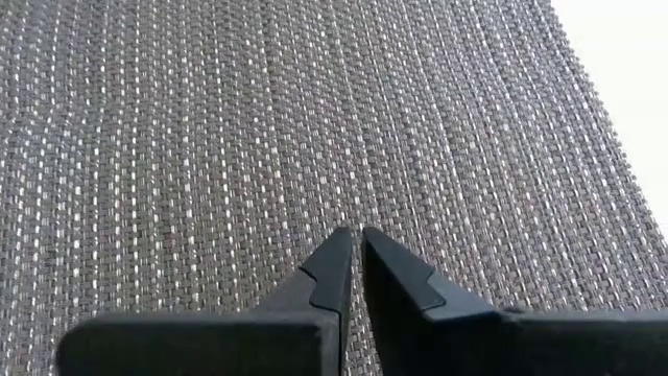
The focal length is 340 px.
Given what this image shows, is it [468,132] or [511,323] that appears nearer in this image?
[511,323]

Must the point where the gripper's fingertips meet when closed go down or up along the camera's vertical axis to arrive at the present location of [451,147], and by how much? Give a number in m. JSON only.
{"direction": "up", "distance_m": 0.038}

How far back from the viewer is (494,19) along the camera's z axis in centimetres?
18.8

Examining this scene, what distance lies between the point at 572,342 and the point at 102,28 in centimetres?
22.3

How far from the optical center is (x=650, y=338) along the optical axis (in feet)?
0.11

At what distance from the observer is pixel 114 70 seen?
6.49 inches

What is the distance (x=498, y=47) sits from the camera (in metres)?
0.18

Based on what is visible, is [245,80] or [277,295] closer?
[277,295]

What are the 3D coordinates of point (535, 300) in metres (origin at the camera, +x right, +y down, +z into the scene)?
(0.084, 0.046, 0.139)

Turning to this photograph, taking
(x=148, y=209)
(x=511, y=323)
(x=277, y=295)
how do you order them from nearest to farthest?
1. (x=511, y=323)
2. (x=277, y=295)
3. (x=148, y=209)

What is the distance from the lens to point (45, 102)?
6.17 inches

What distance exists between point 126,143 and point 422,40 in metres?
0.16

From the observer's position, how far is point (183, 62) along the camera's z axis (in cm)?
16.8

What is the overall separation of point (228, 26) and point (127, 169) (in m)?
0.09

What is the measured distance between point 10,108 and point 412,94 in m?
0.19

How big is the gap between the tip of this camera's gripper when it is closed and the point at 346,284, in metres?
0.04

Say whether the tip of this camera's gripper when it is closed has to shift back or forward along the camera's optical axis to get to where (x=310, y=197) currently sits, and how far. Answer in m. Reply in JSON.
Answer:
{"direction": "forward", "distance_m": 0.039}

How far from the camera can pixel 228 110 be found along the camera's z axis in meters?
0.16

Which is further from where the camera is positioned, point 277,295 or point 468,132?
point 468,132

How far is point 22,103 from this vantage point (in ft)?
0.51

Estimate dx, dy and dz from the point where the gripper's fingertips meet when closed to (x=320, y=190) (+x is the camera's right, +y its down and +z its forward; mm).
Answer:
(-16, -18, 40)

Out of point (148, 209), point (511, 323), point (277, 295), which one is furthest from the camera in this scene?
point (148, 209)

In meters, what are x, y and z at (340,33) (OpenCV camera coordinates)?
(0.004, -0.083, 0.179)

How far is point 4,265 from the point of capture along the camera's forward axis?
13.2 centimetres

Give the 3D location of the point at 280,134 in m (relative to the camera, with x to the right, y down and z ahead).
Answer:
(-0.025, -0.026, 0.158)

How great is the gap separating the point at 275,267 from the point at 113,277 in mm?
64
